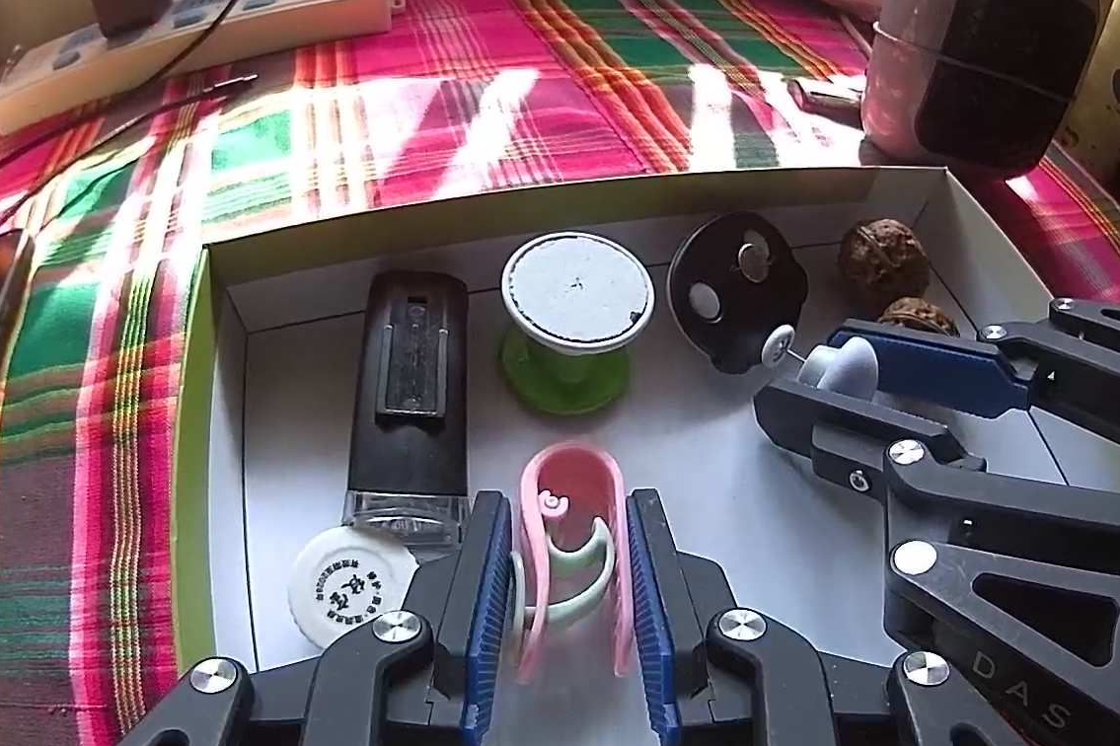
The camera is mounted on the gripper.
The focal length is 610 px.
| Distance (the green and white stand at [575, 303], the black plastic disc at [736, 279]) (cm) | 4.8 |
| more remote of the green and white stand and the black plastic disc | black plastic disc |
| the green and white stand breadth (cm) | 2.8 |
